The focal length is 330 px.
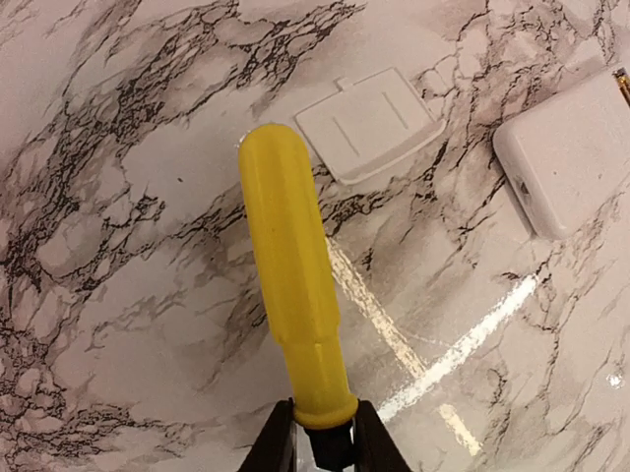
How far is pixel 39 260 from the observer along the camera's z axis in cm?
11.1

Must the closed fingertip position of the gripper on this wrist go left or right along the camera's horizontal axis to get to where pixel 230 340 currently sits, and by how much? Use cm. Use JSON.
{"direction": "left", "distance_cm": 3.4}

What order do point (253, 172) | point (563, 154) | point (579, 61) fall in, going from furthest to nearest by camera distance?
point (579, 61) > point (563, 154) > point (253, 172)

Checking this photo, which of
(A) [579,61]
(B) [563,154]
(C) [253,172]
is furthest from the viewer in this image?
(A) [579,61]

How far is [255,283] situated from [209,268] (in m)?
0.018

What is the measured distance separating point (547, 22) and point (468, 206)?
13.6cm

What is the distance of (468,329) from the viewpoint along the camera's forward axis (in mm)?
122

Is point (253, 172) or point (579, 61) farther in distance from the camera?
point (579, 61)

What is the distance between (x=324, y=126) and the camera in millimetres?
120

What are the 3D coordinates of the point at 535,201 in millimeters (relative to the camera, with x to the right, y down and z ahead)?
(84, -17, 112)

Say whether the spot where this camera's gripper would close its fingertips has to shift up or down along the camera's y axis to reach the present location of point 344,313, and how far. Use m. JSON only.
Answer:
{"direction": "up", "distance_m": 0.028}

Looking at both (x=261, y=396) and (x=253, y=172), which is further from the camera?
(x=261, y=396)

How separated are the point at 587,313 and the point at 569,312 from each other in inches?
0.57

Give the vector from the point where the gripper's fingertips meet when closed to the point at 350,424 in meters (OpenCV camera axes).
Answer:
(0.007, -0.003, -0.011)

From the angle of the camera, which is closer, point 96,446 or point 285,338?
point 285,338

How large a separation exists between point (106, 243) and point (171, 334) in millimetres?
45

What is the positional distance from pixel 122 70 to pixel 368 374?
165mm

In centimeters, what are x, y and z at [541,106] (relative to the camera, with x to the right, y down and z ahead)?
(9.3, -5.7, 11.1)

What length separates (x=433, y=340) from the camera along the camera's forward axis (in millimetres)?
121

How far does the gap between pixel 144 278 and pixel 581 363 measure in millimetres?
206

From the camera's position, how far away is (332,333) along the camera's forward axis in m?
0.081

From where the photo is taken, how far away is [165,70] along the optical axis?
11.8 cm

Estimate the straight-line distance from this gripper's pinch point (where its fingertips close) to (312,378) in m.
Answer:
0.024

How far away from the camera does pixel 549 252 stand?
4.96 inches

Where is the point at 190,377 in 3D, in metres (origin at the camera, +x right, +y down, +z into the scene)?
(-0.050, 0.052, 0.114)

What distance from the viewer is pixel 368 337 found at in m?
0.119

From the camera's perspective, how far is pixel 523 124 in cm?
10.9
